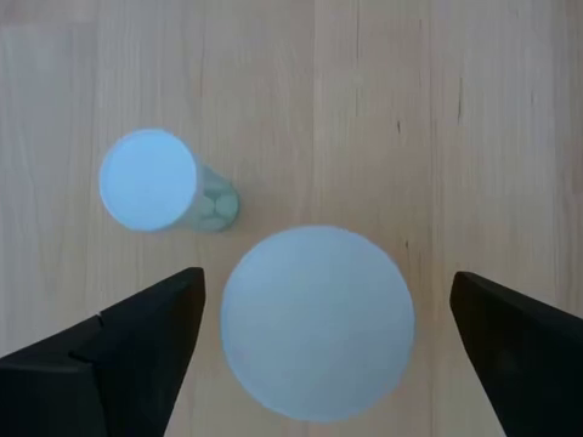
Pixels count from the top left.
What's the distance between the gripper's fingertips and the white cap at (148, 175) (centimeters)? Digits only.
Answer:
5.7
